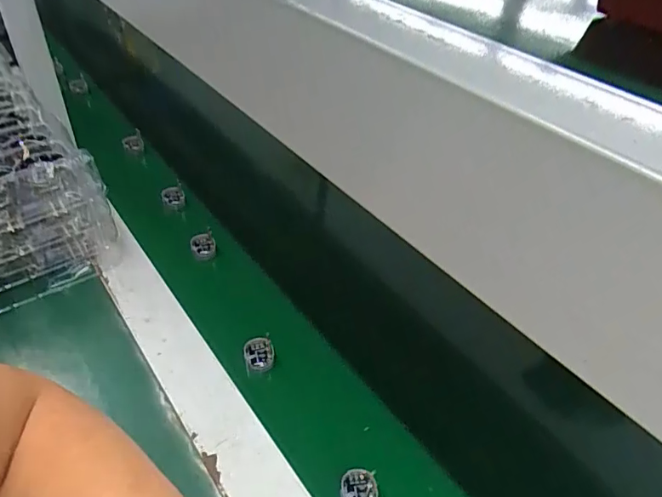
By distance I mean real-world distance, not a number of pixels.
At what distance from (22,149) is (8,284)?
0.410 feet

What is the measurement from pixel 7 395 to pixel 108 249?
21.2 cm

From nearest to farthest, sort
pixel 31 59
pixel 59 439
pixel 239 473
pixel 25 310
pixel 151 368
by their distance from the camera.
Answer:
pixel 59 439 < pixel 239 473 < pixel 151 368 < pixel 25 310 < pixel 31 59

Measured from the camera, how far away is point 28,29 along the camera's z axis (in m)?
0.50

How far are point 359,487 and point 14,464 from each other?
21.6 centimetres

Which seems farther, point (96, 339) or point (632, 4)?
point (96, 339)

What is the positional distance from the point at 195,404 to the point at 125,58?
5.467 ft

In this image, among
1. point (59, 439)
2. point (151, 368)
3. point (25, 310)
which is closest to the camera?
point (59, 439)

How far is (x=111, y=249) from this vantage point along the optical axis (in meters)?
0.49

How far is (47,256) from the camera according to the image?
0.46 meters

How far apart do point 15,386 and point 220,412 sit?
0.462 ft

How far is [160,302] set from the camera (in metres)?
0.46

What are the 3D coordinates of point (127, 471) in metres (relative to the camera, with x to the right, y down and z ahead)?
(-0.118, 0.129, 0.284)

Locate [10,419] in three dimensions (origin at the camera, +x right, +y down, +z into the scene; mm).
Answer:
(-186, 99, 284)

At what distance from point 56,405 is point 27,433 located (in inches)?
1.19

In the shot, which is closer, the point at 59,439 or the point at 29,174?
the point at 59,439

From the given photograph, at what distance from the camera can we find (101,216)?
471mm

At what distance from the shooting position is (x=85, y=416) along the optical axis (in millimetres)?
309

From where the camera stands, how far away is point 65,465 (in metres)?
0.27

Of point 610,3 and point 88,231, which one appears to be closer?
point 610,3

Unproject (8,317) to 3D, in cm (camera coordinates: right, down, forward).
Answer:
(-29.2, 6.2, 44.4)

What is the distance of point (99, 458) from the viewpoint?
11.19 inches

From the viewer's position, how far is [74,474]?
0.880 ft
